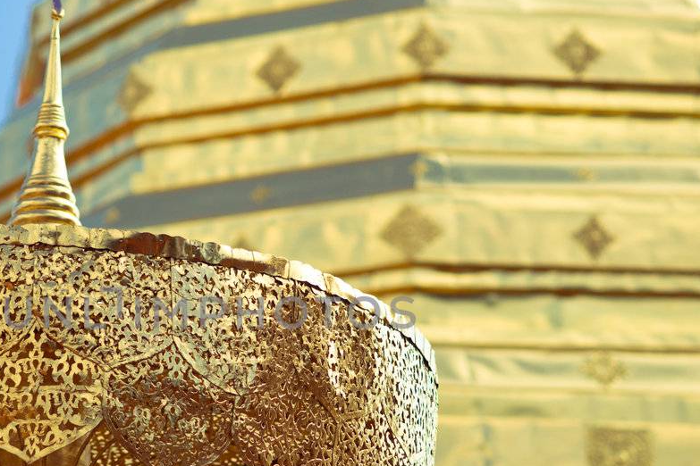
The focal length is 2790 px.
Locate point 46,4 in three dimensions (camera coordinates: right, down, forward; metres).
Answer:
(-1.74, -1.31, 16.00)

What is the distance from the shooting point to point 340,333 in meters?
6.95

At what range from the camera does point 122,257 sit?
6.71 m

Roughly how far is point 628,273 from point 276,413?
21.0ft

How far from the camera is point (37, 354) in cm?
664

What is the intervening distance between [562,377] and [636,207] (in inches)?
43.4

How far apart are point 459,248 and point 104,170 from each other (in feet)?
7.43

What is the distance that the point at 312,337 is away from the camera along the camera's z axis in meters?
6.87

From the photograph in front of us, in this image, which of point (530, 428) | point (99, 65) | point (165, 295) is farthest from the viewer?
point (99, 65)

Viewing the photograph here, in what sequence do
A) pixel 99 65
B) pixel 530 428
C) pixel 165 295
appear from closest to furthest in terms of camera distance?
pixel 165 295 → pixel 530 428 → pixel 99 65

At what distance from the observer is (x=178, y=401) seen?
266 inches

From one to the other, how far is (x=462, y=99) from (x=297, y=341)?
7103 mm

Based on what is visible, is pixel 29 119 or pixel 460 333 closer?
pixel 460 333

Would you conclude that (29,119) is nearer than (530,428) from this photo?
No

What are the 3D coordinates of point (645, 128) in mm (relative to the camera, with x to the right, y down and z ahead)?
(1451, -516, 13877)

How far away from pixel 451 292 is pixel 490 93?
1.35 m

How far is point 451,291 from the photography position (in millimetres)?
12976

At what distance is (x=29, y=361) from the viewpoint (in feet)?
21.8

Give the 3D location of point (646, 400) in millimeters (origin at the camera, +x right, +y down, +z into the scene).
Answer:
(1302, 737, 12341)

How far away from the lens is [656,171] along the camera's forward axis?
13.5 metres

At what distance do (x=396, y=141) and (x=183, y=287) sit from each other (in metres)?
6.99

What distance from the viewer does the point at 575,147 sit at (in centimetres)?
1372

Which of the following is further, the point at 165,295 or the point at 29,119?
the point at 29,119
